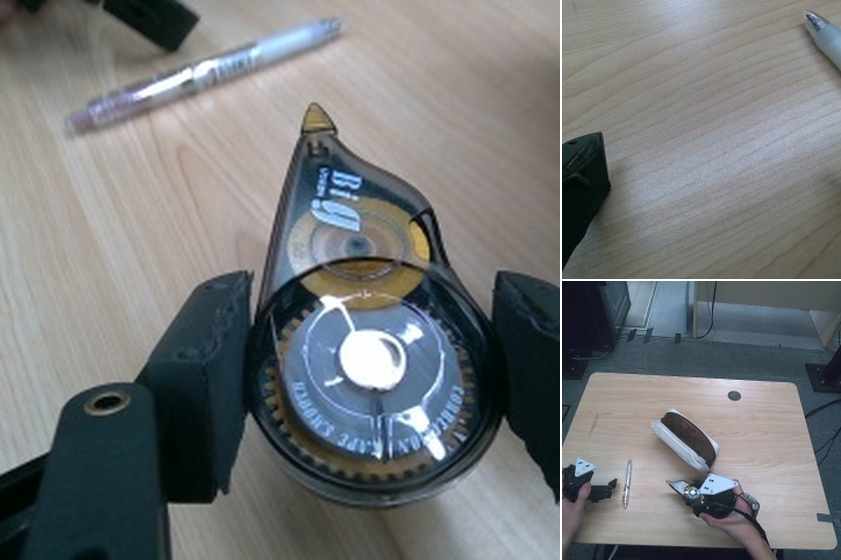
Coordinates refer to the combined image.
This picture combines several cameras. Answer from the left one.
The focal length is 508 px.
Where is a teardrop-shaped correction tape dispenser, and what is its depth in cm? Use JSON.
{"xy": [363, 339], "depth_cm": 8.9}
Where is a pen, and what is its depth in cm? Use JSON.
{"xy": [211, 73], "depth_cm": 23.6}
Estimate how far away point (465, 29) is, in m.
0.276
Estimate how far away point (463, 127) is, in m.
0.225
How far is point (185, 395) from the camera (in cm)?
7.1
